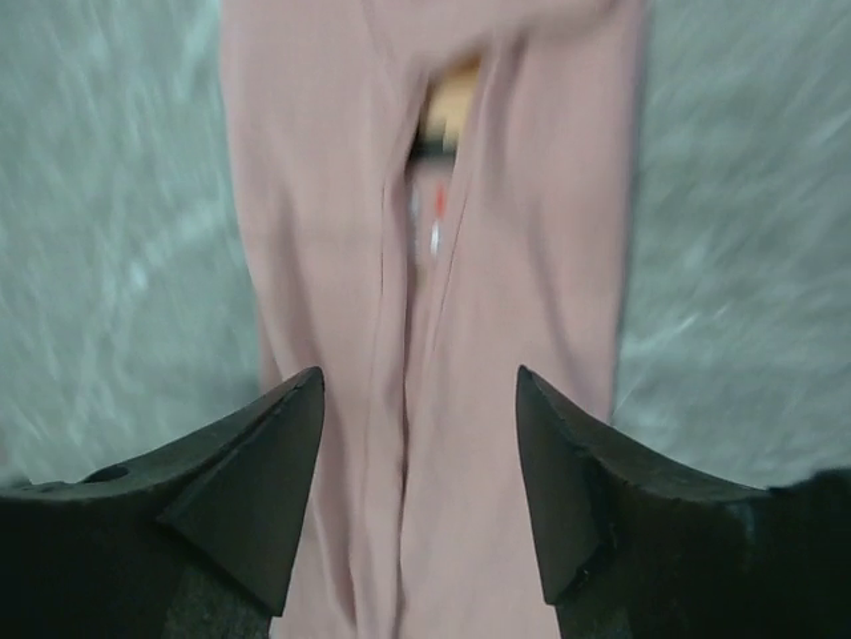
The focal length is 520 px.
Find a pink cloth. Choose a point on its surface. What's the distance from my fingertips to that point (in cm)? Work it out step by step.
Where the fingertips would meet: at (417, 381), depth ≈ 14.9 cm
Pink cloth: at (415, 551), depth ≈ 33.4 cm
Ahead = object depth - fingertip depth = 33.4 - 14.9 = 18.5 cm
Right of the fingertips ≈ -0.8 cm
Down from the fingertips ≈ 13.2 cm
Total distance = √(ahead² + right² + down²) = √(18.5² + (-0.8)² + 13.2²) = 22.7 cm
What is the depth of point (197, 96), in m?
0.337
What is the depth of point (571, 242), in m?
0.273
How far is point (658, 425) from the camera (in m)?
0.274
